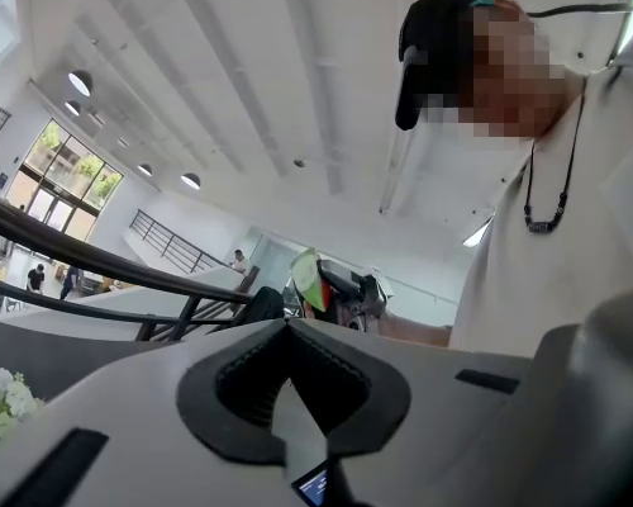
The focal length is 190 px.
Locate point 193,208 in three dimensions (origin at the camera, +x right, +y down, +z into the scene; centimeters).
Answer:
(-387.6, -134.9, 517.1)

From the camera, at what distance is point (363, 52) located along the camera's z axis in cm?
138.0

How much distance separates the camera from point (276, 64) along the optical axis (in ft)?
5.903

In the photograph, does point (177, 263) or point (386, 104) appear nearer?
point (386, 104)

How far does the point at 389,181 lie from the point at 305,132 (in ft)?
5.448

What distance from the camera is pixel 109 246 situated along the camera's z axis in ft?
14.840

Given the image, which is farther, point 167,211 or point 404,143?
point 167,211

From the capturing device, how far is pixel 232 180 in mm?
5118

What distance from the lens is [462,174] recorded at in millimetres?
2282

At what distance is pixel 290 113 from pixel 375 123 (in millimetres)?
1411

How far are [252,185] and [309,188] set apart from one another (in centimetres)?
168.7

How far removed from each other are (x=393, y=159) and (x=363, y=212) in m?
1.828

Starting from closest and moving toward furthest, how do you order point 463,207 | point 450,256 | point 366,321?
point 366,321, point 463,207, point 450,256

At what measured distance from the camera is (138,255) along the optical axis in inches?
188.47

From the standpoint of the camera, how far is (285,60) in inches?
67.58

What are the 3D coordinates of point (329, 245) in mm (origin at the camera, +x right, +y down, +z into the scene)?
(290, -175, 4188)

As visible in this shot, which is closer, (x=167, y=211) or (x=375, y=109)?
(x=375, y=109)

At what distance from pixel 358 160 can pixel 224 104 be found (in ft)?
9.020

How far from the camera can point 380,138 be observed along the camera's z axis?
97.36 inches

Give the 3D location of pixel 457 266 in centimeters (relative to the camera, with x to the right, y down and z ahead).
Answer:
(278.8, 32.9, 348.5)

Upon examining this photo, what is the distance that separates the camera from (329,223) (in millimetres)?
4328

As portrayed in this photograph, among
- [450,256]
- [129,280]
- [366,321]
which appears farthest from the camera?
[450,256]

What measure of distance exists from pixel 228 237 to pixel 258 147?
2.490 meters
